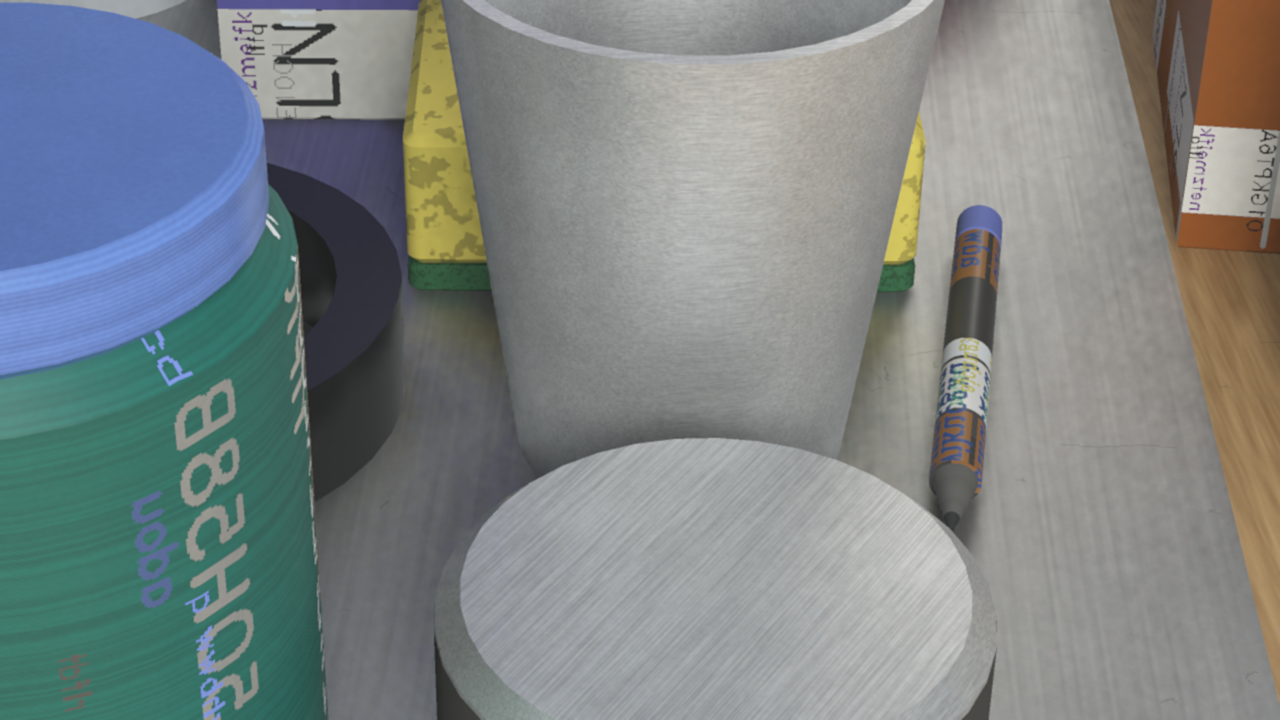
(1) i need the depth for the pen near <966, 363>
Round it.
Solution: About 50 cm
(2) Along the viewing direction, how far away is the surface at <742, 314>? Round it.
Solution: About 44 cm
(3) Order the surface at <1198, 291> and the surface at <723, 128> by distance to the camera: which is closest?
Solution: The surface at <723, 128>
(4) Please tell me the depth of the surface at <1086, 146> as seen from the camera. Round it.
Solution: About 59 cm
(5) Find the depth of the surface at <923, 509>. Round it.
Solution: About 42 cm
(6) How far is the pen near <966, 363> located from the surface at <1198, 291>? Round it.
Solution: About 7 cm
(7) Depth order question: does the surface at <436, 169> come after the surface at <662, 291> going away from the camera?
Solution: Yes
